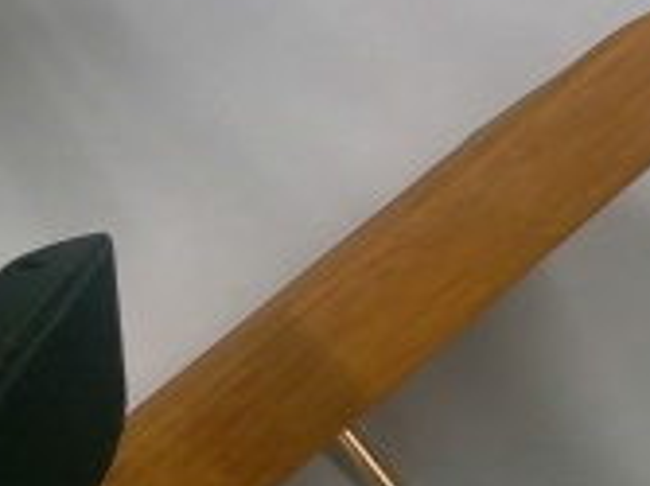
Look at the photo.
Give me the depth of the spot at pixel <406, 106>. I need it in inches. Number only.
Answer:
10.8
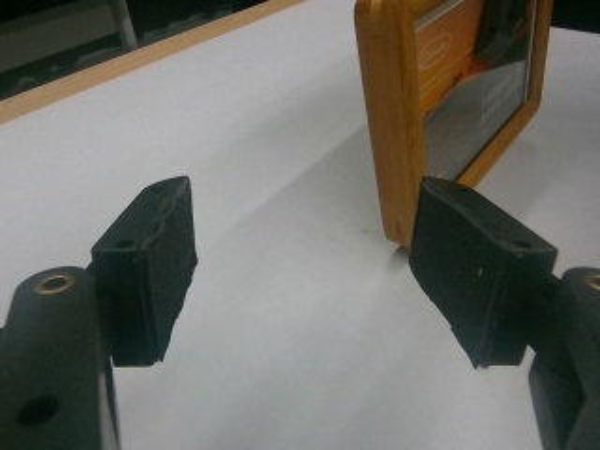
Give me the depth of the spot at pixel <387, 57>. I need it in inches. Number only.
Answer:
6.6
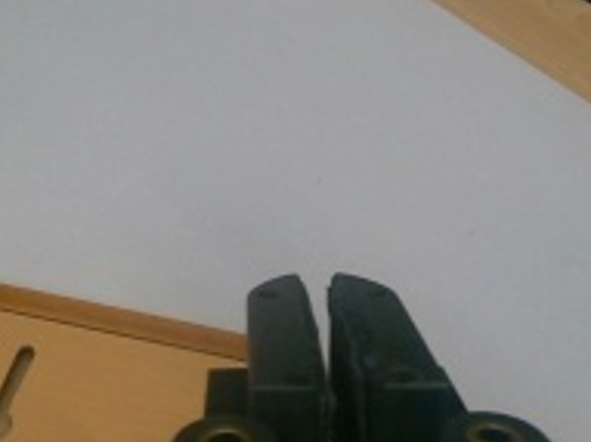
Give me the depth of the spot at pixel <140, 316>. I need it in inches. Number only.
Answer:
8.0
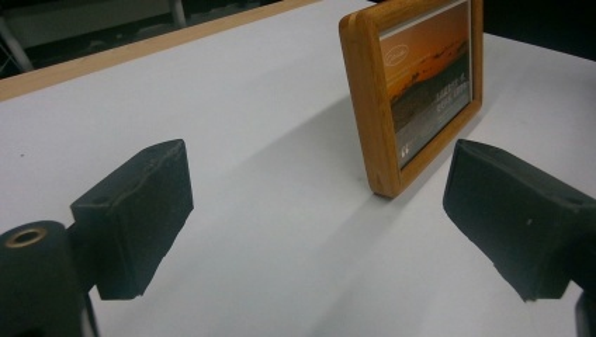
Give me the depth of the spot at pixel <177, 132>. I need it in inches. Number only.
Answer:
10.3
